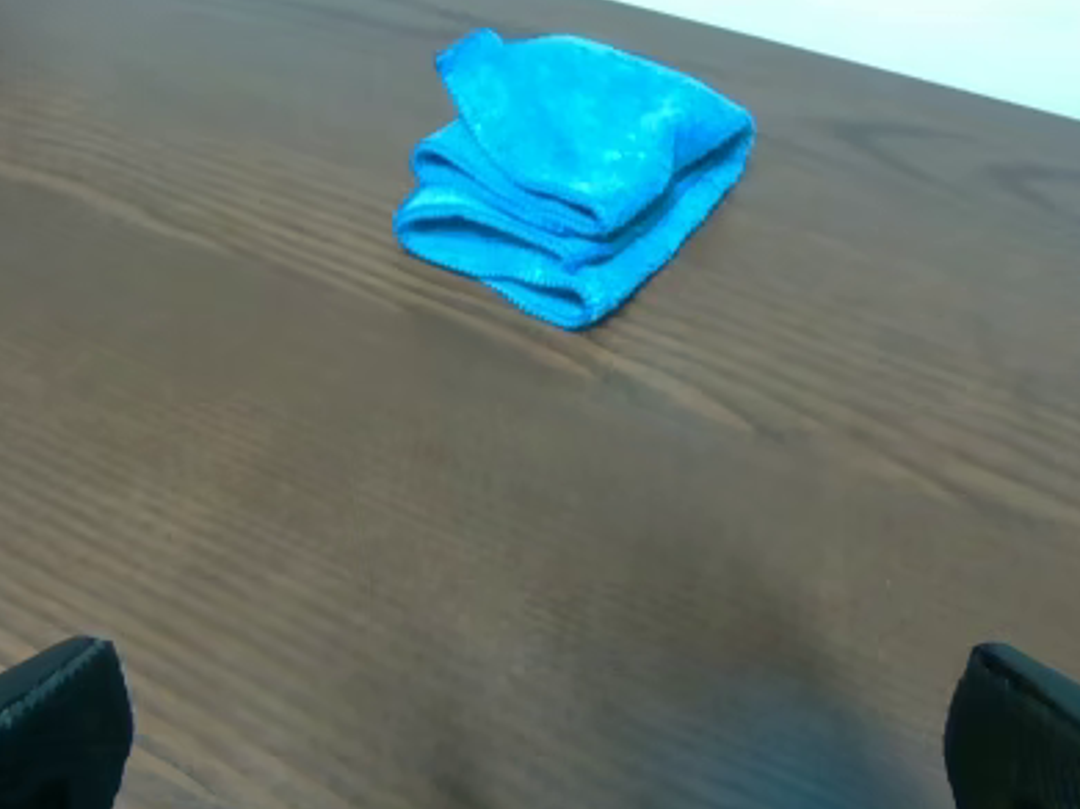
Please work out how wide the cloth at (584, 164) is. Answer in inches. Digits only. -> 5
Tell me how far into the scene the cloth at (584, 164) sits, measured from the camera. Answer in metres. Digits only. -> 0.37
